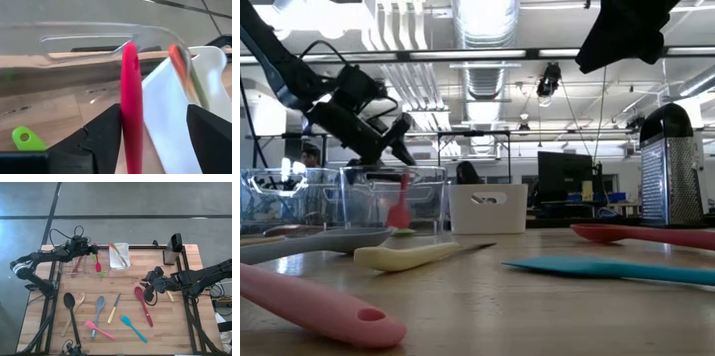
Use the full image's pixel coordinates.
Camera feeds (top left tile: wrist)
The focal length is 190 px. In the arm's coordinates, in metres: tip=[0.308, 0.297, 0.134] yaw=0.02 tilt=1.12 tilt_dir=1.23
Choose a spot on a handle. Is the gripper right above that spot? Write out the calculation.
Handle: at (131, 100)
Where the gripper would land: (78, 157)
Gap right in the image ~ -0.021 m, ignoring height (the point only appears right of the landing spot because of the viewpoint)
Gap up in the image ~ -0.003 m
Image right, in the arm's axes = (cos(yaw), sin(yaw)) = (cos(0.02), sin(0.02)) = (1.000, 0.020)
Image up, in the arm's axes = (-sin(yaw), cos(yaw)) = (-0.020, 1.000)
Move = gap right * image right + gap up * image up = -0.021 * (1.000, 0.020) + (-0.003) * (-0.020, 1.000) = (-0.021, -0.003) m
Goal = tip + move = (0.308, 0.297) + (-0.021, -0.003) = (0.287, 0.294) m
Length of the move = sqrt((-0.021)**2 + (-0.003)**2) = 0.021 m
Lined up (within 0.02 m)? 0.021 >= 0.02, so no
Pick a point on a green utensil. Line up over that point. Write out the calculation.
Green utensil: at (24, 138)
Where the gripper would land: (78, 157)
Gap right in the image ~ -0.052 m
Gap up in the image ~ 0.006 m
Image right, in the arm's axes = (cos(yaw), sin(yaw)) = (cos(0.02), sin(0.02)) = (1.000, 0.020)
Image up, in the arm's axes = (-sin(yaw), cos(yaw)) = (-0.020, 1.000)
Move = gap right * image right + gap up * image up = -0.052 * (1.000, 0.020) + 0.006 * (-0.020, 1.000) = (-0.052, 0.005) m
Goal = tip + move = (0.308, 0.297) + (-0.052, 0.005) = (0.256, 0.302) m
Length of the move = sqrt((-0.052)**2 + 0.005**2) = 0.052 m
Lined up before moving (within 0.02 m)? 0.052 >= 0.02, so no
